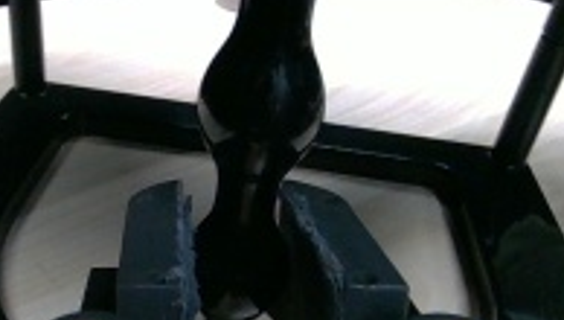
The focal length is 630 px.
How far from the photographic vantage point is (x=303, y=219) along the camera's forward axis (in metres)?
0.093

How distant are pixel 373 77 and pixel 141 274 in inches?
14.63

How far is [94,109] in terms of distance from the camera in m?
0.318

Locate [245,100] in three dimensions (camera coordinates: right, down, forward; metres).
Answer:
(-0.005, -0.008, 0.083)

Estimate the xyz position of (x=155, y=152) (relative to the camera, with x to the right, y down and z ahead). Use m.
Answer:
(-0.065, -0.004, 0.317)

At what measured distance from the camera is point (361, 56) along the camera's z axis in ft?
1.505

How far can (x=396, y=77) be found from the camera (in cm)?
43.8

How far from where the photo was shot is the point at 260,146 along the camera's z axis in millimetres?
86

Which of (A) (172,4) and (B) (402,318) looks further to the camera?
(A) (172,4)

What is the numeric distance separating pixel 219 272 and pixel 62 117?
0.244 m

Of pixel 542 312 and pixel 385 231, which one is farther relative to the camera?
pixel 385 231

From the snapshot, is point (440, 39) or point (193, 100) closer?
point (193, 100)

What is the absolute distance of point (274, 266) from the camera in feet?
0.310

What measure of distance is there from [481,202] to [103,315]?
0.260 meters

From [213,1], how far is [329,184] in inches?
10.11

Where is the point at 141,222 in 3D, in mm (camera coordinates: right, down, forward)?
(-21, 9, 90)

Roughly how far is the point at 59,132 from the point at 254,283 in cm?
24.0

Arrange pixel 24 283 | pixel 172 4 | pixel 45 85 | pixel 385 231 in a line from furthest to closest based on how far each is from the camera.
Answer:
pixel 172 4 → pixel 45 85 → pixel 385 231 → pixel 24 283

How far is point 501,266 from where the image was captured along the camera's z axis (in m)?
0.271

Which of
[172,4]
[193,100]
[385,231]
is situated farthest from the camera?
[172,4]

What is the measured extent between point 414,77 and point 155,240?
37.7cm

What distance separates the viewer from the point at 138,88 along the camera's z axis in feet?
1.223

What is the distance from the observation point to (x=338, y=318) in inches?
3.01
